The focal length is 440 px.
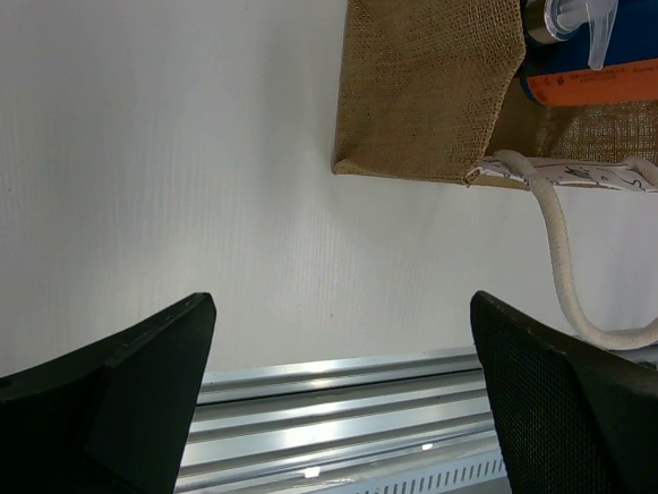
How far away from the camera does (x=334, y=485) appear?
418mm

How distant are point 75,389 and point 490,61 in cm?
21.6

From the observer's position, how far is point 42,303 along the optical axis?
0.968 feet

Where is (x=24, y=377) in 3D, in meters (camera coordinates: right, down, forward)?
(-0.056, 0.024, 0.081)

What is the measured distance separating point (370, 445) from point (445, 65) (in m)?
0.35

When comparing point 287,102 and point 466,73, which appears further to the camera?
point 287,102

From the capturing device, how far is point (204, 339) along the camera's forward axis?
14.2 centimetres

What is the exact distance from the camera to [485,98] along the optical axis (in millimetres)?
215

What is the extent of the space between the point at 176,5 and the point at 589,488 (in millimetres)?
326

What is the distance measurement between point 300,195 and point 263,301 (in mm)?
90

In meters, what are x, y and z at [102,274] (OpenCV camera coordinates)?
(-0.156, 0.019, 0.305)

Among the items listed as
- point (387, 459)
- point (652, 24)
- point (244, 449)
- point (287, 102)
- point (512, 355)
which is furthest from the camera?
point (387, 459)

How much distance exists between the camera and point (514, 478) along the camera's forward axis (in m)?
0.11

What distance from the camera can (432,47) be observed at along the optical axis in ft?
0.82

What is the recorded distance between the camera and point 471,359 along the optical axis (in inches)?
18.09

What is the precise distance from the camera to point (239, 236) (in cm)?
33.7

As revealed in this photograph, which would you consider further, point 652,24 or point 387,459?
point 387,459

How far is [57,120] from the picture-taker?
0.28 meters

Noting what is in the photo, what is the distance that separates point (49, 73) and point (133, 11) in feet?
0.21

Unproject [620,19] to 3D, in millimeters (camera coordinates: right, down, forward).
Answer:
(143, -112, 213)

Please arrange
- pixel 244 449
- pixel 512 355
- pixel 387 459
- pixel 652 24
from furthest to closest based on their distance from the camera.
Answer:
pixel 387 459
pixel 244 449
pixel 652 24
pixel 512 355

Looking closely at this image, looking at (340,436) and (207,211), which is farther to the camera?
(340,436)

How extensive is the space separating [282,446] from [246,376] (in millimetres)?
79
